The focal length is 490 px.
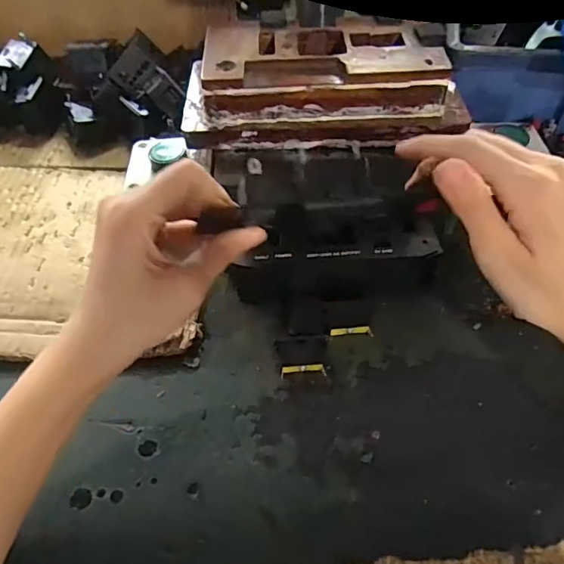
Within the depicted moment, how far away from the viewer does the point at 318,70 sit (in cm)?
35.2

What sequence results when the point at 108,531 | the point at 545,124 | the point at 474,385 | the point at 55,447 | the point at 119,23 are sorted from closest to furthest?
the point at 55,447
the point at 108,531
the point at 474,385
the point at 545,124
the point at 119,23

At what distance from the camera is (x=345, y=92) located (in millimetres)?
349

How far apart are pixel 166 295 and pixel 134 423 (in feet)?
0.37

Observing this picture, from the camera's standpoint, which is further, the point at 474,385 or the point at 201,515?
the point at 474,385

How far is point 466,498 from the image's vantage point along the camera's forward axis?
28.1 centimetres

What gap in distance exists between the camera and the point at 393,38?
1.226 ft

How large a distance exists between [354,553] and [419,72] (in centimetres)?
31.1

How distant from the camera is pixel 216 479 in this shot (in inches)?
11.37

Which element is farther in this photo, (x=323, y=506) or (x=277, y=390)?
(x=277, y=390)

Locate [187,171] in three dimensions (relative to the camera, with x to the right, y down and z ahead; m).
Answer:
(-0.046, -0.053, 0.233)

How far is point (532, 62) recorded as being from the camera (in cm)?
39.8

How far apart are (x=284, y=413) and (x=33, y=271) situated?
22.5cm

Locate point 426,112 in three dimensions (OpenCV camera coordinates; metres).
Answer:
(0.107, -0.126, 0.359)

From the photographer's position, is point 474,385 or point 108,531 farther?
point 474,385

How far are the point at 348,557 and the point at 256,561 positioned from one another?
0.05 meters

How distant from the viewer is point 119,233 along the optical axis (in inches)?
8.80

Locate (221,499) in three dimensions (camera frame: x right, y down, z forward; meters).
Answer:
(-0.035, 0.126, 0.282)

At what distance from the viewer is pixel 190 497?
0.28m

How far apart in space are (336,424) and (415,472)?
54 millimetres

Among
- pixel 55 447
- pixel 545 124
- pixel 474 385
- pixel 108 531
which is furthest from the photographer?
pixel 545 124

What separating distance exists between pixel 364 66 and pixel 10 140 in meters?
0.35

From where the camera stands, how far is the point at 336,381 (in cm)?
32.7
